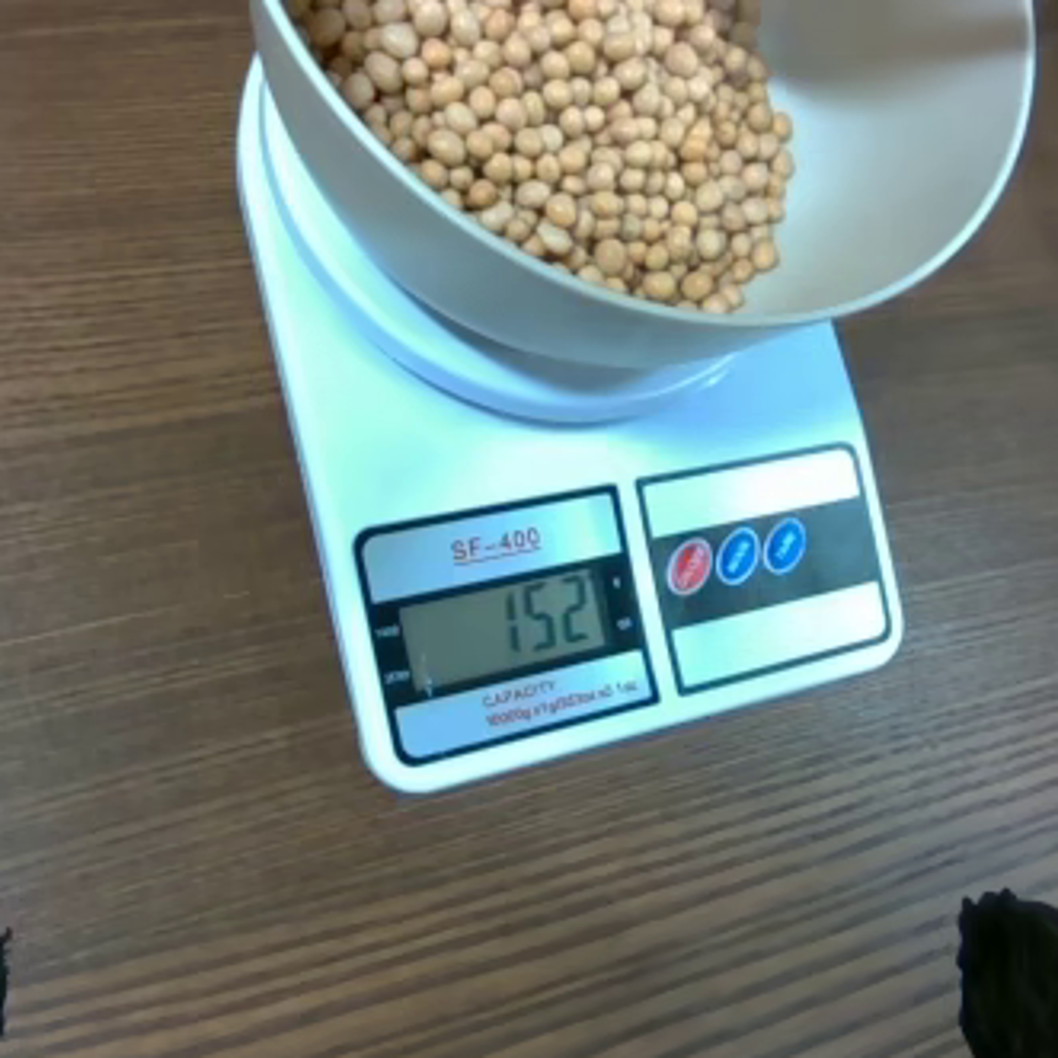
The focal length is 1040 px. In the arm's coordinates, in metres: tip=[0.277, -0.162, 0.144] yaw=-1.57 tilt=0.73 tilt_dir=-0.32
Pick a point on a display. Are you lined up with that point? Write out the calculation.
Display: at (487, 634)
Where the gripper would land if lowered vertically: (321, 869)
Gap right in the image ≈ 0.034 m
Gap up in the image ≈ 0.054 m
Image right, in the arm's axes = (cos(yaw), sin(yaw)) = (cos(-1.57), sin(-1.57)) = (0.001, -1.000)
Image up, in the arm's axes = (-sin(yaw), cos(yaw)) = (1.000, 0.001)
Move = gap right · image right + gap up · image up = 0.034 · (0.001, -1.000) + 0.054 · (1.000, 0.001) = (0.054, -0.034) m
Goal = tip + move = (0.277, -0.162) + (0.054, -0.034) = (0.331, -0.196) m
Distance to move = √(0.054² + (-0.034)²) = 0.064 m
Lined up (within 0.02 m)? 0.064 ≥ 0.02, so no
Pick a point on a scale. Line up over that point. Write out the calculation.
Scale: at (608, 564)
Where the gripper would land if lowered vertically: (321, 869)
Gap right in the image ≈ 0.065 m
Gap up in the image ≈ 0.073 m
Image right, in the arm's axes = (cos(yaw), sin(yaw)) = (cos(-1.57), sin(-1.57)) = (0.001, -1.000)
Image up, in the arm's axes = (-sin(yaw), cos(yaw)) = (1.000, 0.001)
Move = gap right · image right + gap up · image up = 0.065 · (0.001, -1.000) + 0.073 · (1.000, 0.001) = (0.073, -0.065) m
Goal = tip + move = (0.277, -0.162) + (0.073, -0.065) = (0.350, -0.227) m
Distance to move = √(0.073² + (-0.065)²) = 0.098 m
Lined up to begin with (within 0.02 m)? 0.098 ≥ 0.02, so no
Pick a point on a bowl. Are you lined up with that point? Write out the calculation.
Bowl: at (906, 75)
Where the gripper would land if lowered vertically: (321, 869)
Gap right in the image ≈ 0.119 m
Gap up in the image ≈ 0.182 m
Image right, in the arm's axes = (cos(yaw), sin(yaw)) = (cos(-1.57), sin(-1.57)) = (0.001, -1.000)
Image up, in the arm's axes = (-sin(yaw), cos(yaw)) = (1.000, 0.001)
Move = gap right · image right + gap up · image up = 0.119 · (0.001, -1.000) + 0.182 · (1.000, 0.001) = (0.182, -0.119) m
Goal = tip + move = (0.277, -0.162) + (0.182, -0.119) = (0.459, -0.281) m
Distance to move = √(0.182² + (-0.119)²) = 0.217 m
Lined up (within 0.02 m)? 0.217 ≥ 0.02, so no
